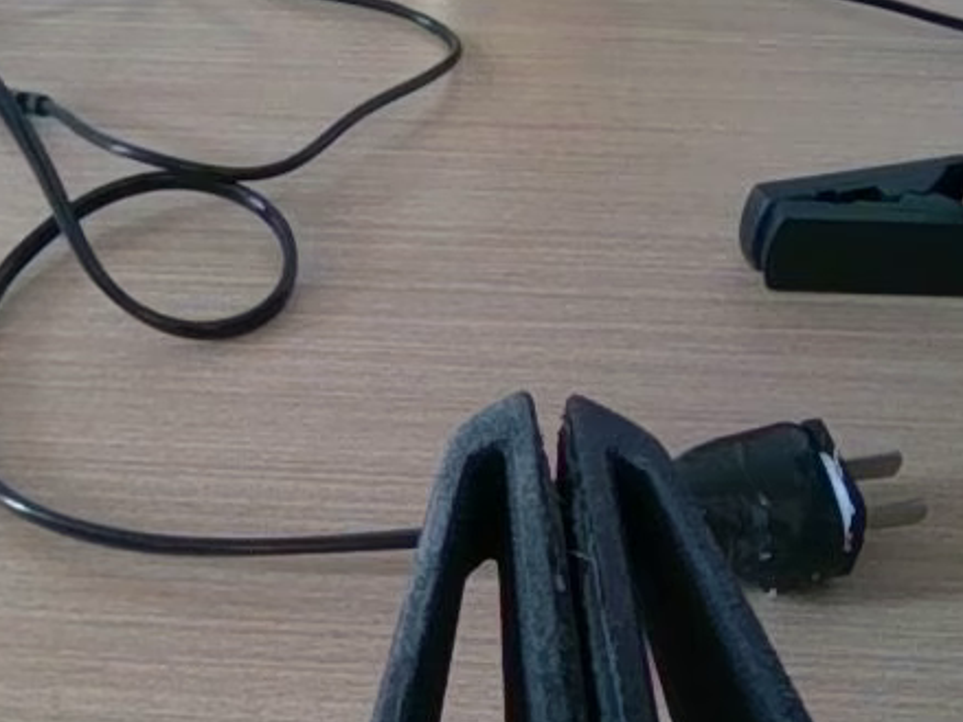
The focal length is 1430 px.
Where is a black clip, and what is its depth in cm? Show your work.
Position in the image: (858, 231)
Opposite edges: (885, 167), (885, 292)
Span in pixels = 292 − 167 = 125 px
True span ≈ 3.0 cm
Distance = focal length × true span ÷ span in pixels = 1430 × 3.0 ÷ 125 = 34.3 cm
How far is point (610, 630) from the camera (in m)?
0.10
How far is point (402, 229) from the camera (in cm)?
36.2
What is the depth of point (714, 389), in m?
0.32
